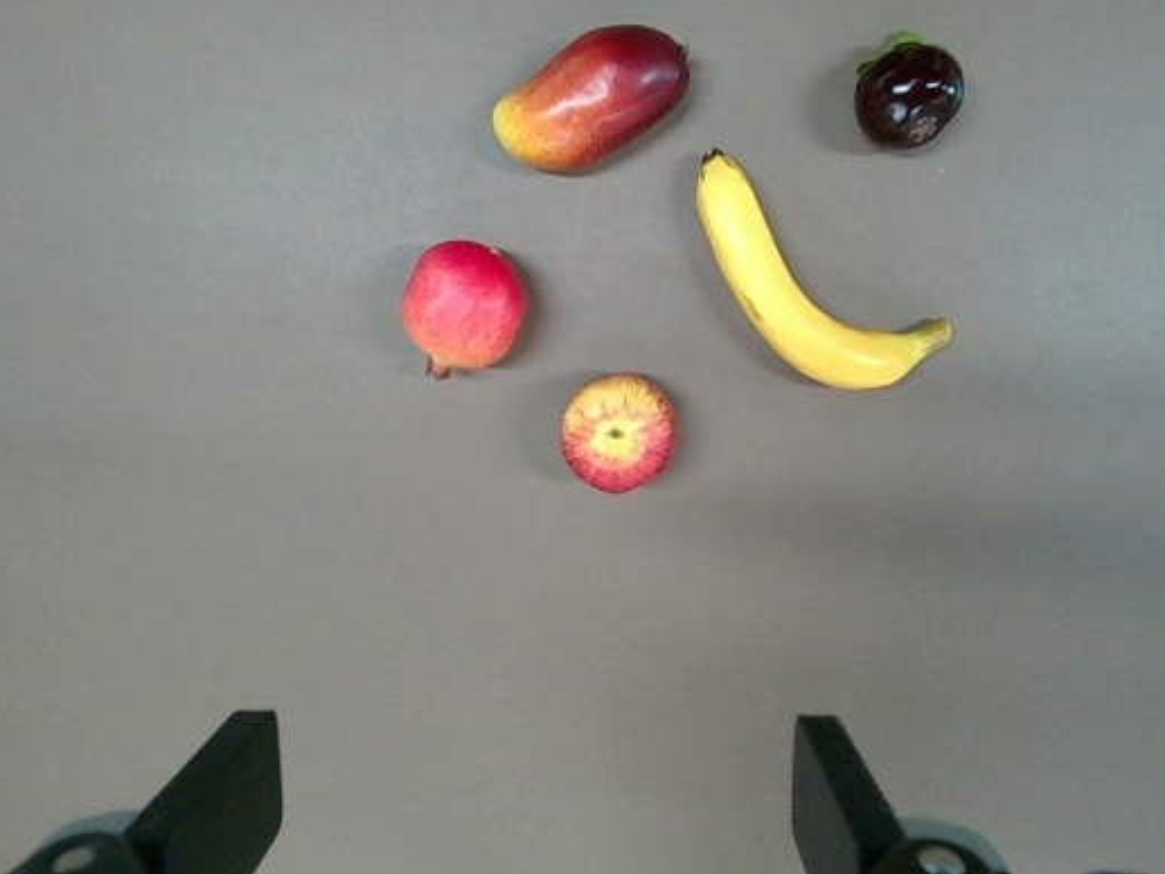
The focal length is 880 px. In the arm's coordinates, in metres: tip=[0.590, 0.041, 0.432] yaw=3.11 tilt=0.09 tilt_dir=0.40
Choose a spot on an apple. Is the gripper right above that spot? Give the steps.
Apple: at (616, 433)
Spot straight below the gripper: (625, 455)
Offset right in the image ≈ -0.004 m
Offset up in the image ≈ 0.013 m
Image right, in the arm's axes = (cos(yaw), sin(yaw)) = (cos(3.11), sin(3.11)) = (-1.000, 0.032)
Image up, in the arm's axes = (-sin(yaw), cos(yaw)) = (-0.032, -1.000)
Move = offset right × image right + offset up × image up = -0.004 × (-1.000, 0.032) + 0.013 × (-0.032, -1.000) = (0.004, -0.013) m
Target = tip + move = (0.590, 0.041) + (0.004, -0.013) = (0.594, 0.028) m
Length of the move = √(0.004² + (-0.013)²) = 0.014 m
Lined up (within 0.02 m)? 0.014 < 0.02, so yes
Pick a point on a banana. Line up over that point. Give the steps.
Banana: at (798, 298)
Spot straight below the gripper: (625, 455)
Offset right in the image ≈ 0.108 m
Offset up in the image ≈ 0.092 m
Image right, in the arm's axes = (cos(yaw), sin(yaw)) = (cos(3.11), sin(3.11)) = (-1.000, 0.032)
Image up, in the arm's axes = (-sin(yaw), cos(yaw)) = (-0.032, -1.000)
Move = offset right × image right + offset up × image up = 0.108 × (-1.000, 0.032) + 0.092 × (-0.032, -1.000) = (-0.111, -0.089) m
Target = tip + move = (0.590, 0.041) + (-0.111, -0.089) = (0.479, -0.048) m
Length of the move = √((-0.111)² + (-0.089)²) = 0.142 m
Lined up to begin with (within 0.02 m)? 0.142 ≥ 0.02, so no
